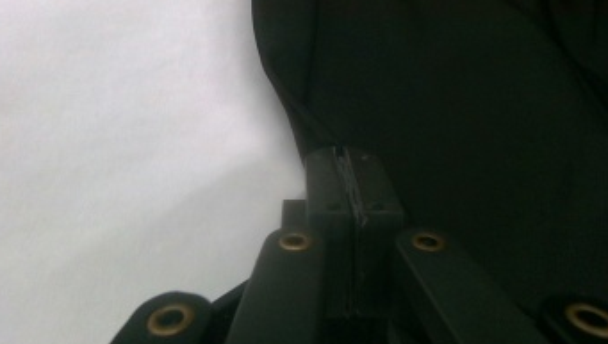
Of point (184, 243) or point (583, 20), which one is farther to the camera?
point (583, 20)

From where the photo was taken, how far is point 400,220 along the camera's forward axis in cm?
7.5

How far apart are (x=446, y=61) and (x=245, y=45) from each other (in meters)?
0.072

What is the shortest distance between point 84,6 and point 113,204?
6.7 centimetres

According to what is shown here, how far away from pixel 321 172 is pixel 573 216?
0.299ft

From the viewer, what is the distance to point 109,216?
10.2 centimetres

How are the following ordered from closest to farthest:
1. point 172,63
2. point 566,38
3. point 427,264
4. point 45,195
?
1. point 427,264
2. point 45,195
3. point 172,63
4. point 566,38

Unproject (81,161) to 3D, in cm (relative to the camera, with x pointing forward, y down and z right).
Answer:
(10.5, -0.3, -6.1)

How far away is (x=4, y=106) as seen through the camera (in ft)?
0.345

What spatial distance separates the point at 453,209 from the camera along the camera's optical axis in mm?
113

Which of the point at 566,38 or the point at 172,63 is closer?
the point at 172,63

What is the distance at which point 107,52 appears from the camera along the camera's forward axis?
11.7 centimetres

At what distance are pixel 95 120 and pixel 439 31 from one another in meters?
0.123

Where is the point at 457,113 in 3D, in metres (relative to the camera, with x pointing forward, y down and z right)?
(0.129, -0.020, 0.051)

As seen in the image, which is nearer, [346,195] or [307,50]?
[346,195]

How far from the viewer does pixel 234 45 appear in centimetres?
12.8

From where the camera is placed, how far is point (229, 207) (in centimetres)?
11.0

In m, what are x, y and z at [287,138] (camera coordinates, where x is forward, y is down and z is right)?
(0.109, -0.010, -0.005)

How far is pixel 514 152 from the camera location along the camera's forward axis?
130 millimetres

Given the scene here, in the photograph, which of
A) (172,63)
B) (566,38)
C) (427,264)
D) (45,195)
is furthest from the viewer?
(566,38)

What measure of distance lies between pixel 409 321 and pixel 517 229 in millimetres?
65

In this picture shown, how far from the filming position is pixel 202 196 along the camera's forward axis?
0.109 meters

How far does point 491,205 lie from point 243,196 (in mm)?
74
